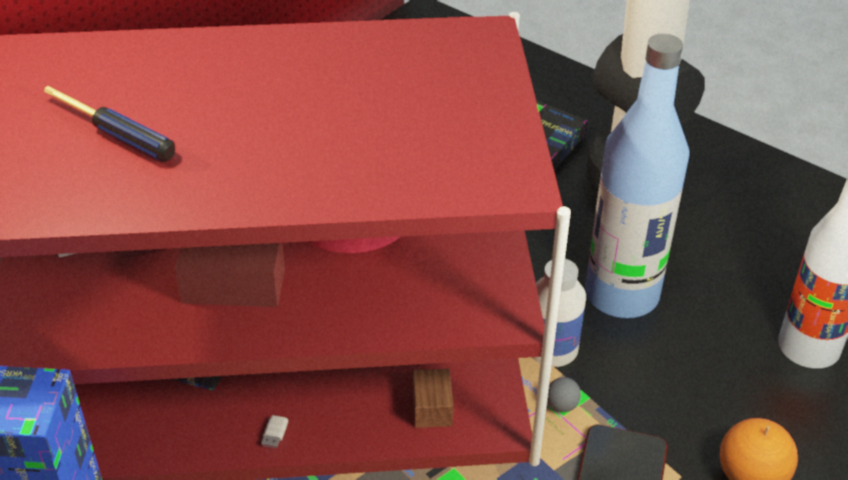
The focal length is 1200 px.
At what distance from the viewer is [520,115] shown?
0.946 meters

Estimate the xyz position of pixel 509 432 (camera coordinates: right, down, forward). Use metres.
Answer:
(0.076, 0.172, 1.073)

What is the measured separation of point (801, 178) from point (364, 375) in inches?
22.56

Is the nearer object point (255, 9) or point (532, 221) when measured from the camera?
point (532, 221)

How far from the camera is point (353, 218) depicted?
2.810ft

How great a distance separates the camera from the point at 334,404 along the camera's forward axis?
109.4cm

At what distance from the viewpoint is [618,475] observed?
1.050m

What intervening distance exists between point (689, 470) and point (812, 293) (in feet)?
0.653

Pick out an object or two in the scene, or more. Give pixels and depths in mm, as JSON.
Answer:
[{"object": "plug", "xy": [274, 431], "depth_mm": 1062}, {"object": "block", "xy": [231, 274], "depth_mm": 963}]

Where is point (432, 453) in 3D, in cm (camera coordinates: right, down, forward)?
(0.7, 18.8, 105.5)

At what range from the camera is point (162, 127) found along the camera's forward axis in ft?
3.055

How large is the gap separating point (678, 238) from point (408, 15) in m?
0.521

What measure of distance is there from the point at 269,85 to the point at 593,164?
475 millimetres

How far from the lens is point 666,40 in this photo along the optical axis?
1023 mm

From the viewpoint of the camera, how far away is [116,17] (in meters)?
1.263

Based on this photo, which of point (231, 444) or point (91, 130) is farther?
point (231, 444)

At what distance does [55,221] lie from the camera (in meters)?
0.852

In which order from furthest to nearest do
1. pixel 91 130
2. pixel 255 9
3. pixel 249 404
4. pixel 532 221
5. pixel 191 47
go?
1. pixel 255 9
2. pixel 249 404
3. pixel 191 47
4. pixel 91 130
5. pixel 532 221
